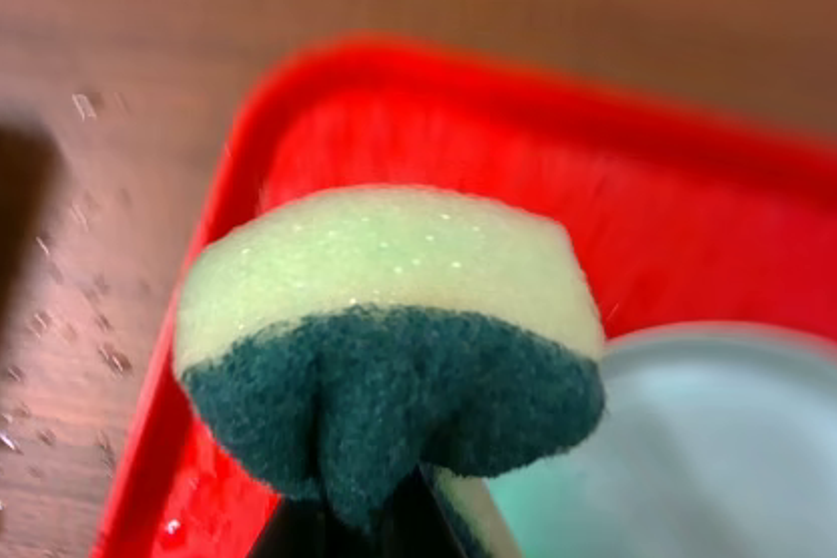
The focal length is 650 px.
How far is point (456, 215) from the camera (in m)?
0.081
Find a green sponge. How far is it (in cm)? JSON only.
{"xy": [390, 330], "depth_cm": 7.2}
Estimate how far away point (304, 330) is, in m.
0.071
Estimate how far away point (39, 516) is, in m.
0.209
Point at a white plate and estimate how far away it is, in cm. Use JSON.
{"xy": [777, 494], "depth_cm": 20.6}
